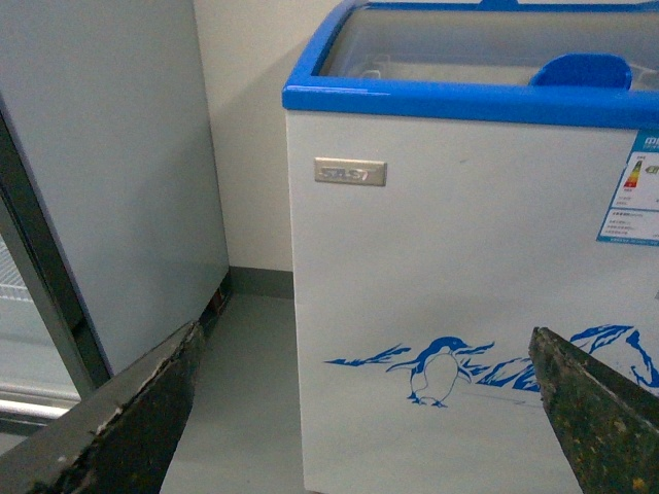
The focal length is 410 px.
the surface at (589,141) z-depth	35 centimetres
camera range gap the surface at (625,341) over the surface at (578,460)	37 centimetres
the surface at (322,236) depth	46 centimetres
